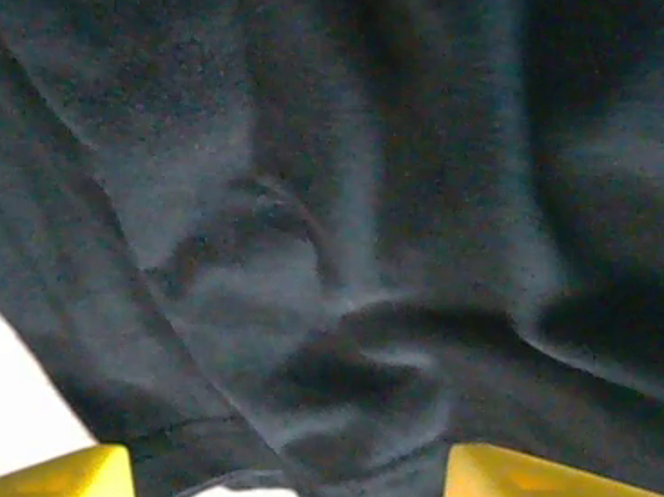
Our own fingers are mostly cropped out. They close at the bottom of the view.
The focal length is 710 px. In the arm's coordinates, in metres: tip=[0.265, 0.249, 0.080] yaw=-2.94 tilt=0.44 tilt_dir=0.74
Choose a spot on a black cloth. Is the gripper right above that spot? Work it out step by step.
Black cloth: pixel (303, 95)
Spot straight below the gripper: (413, 186)
Error right in the picture ≈ -0.023 m
Error up in the picture ≈ 0.016 m
Picture right, in the arm's axes = (cos(yaw), sin(yaw)) = (cos(-2.94), sin(-2.94)) = (-0.980, -0.200)
Picture up, in the arm's axes = (-sin(yaw), cos(yaw)) = (0.200, -0.980)
Move = error right × picture right + error up × picture up = -0.023 × (-0.980, -0.200) + 0.016 × (0.200, -0.980) = (0.026, -0.011) m
Target = tip + move = (0.265, 0.249) + (0.026, -0.011) = (0.291, 0.238) m
Length of the move = √(0.026² + (-0.011)²) = 0.028 m
Lined up (within 0.02 m)? 0.028 ≥ 0.02, so no
